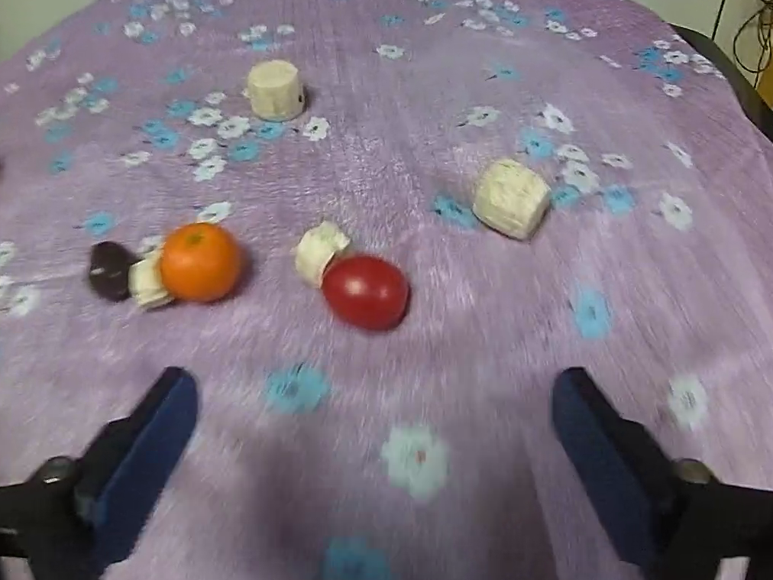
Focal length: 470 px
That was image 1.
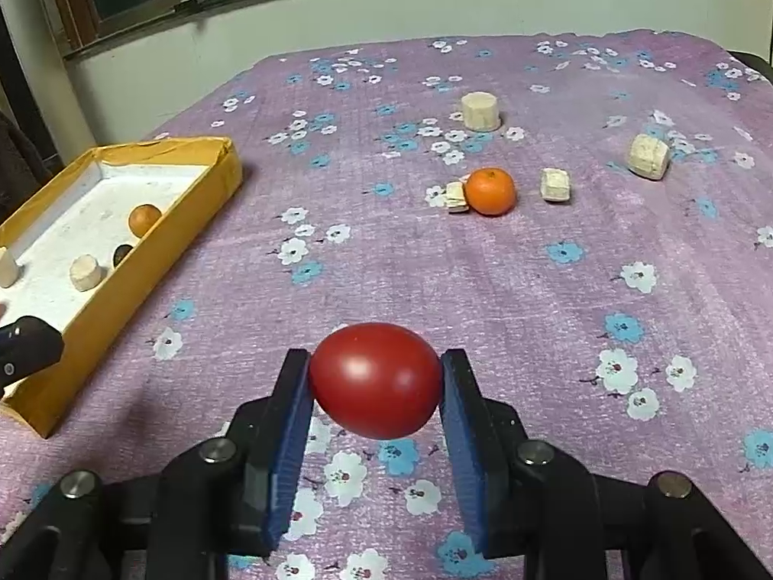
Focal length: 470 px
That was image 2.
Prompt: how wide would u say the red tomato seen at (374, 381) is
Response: ~1.2 inches.

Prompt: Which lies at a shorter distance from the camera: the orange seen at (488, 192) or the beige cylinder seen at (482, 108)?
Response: The orange.

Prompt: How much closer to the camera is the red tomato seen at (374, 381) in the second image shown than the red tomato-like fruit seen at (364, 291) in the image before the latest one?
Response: 2.8 inches.

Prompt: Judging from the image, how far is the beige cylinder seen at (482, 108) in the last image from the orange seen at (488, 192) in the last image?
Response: ~5.6 inches.

